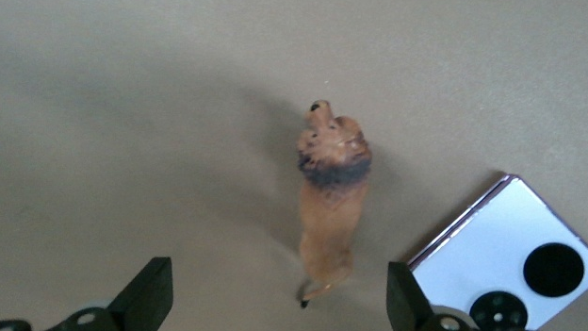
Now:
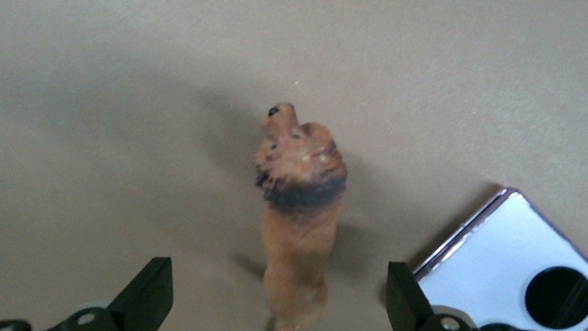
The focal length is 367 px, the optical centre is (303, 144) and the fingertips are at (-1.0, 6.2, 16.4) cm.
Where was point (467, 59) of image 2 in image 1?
[476, 62]
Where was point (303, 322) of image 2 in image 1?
[333, 283]
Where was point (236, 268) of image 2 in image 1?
[271, 240]
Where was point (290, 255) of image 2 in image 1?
[323, 225]
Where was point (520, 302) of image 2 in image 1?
[519, 272]
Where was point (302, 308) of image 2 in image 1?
[332, 271]
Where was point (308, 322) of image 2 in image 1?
[337, 283]
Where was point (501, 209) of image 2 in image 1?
[504, 192]
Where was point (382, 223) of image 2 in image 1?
[399, 203]
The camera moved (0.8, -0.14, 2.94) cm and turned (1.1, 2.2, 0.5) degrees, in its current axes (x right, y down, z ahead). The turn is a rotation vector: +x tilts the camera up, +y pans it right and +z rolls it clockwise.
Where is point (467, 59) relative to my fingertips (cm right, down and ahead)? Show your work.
Match in image 1: (476, 62)
Lens distortion: small
Without the rotation = (476, 62) rotated by (-1.1, -2.2, -0.5) degrees = (458, 69)
Parallax in y = 69 - 59 = 10 px
Pixels from centre = 69 - 144 = -75 px
Depth = (focal length * move down - pixels from centre * move ahead) / parallax = (367 * (-0.14) - (-75) * 2.94) / 10 = (-51.38 - (-220.5)) / 10 = 169.12 / 10 = 16.9 cm
Right of the camera = (x - centre x) * depth / focal length = (467 - 303) * 16.9 / 367 = 7.6 cm
Down from the camera = (y - centre y) * depth / focal length = (59 - 144) * 16.9 / 367 = -3.9 cm
From the fingertips = (right, down, depth) - fingertips = (7.6, -3.9, 16.9) - (-1.0, 6.2, 16.4) = (8.6, -10.1, 0.5) cm
Is that point where the fingertips would close? no
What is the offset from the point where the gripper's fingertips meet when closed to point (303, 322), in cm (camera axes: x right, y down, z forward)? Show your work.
Match in image 1: (333, 283)
Lens distortion: small
Without the rotation = (333, 283) rotated by (-1.1, -2.2, -0.5) degrees = (320, 291)
Parallax in y = 291 - 322 = -31 px
Pixels from centre = 291 - 144 = 147 px
Depth = (focal length * move down - pixels from centre * move ahead) / parallax = (367 * (-0.14) - 147 * 2.94) / (-31) = (-51.38 - 432.18) / (-31) = -483.56 / (-31) = 15.6 cm
Right of the camera = (x - centre x) * depth / focal length = (303 - 303) * 15.6 / 367 = 0.0 cm
Down from the camera = (y - centre y) * depth / focal length = (322 - 144) * 15.6 / 367 = 7.6 cm
From the fingertips = (right, down, depth) - fingertips = (0.0, 7.6, 15.6) - (-1.0, 6.2, 16.4) = (1.0, 1.4, -0.8) cm
Is that point where the fingertips would close? maybe
